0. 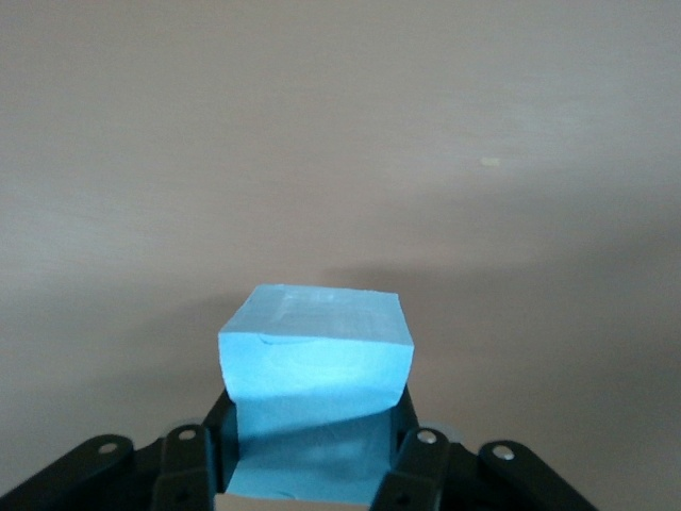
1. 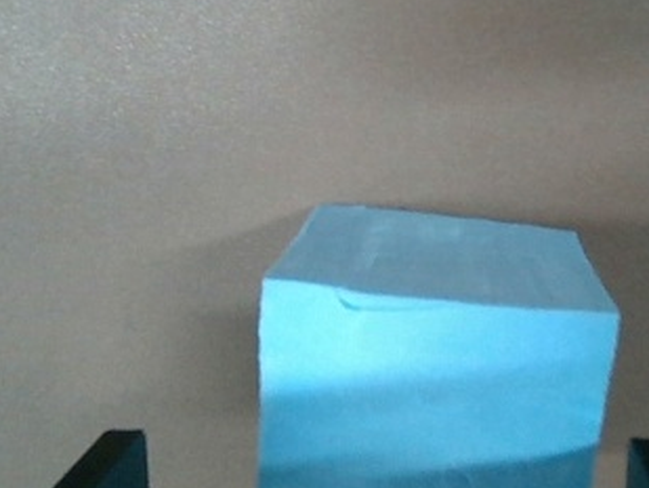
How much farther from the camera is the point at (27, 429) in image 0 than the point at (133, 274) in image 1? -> 0.042 metres
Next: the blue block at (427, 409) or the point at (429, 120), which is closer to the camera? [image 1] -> the blue block at (427, 409)
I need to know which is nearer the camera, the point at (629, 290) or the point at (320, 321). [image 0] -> the point at (320, 321)
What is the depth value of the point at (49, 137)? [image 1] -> 0.191 metres
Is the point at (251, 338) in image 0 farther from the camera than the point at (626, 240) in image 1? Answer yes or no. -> no
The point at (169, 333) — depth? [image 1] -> 0.199 metres
